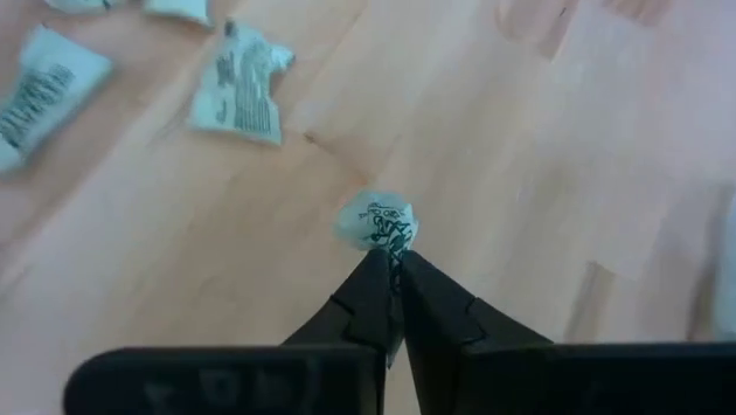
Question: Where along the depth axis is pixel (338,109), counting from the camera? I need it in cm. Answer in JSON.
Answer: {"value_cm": 15}

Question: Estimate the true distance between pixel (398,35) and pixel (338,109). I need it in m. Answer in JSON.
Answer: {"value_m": 0.05}

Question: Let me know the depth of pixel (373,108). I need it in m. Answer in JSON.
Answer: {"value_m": 0.15}

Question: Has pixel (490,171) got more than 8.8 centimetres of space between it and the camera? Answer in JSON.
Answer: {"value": true}

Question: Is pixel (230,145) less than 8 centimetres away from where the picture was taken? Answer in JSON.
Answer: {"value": false}

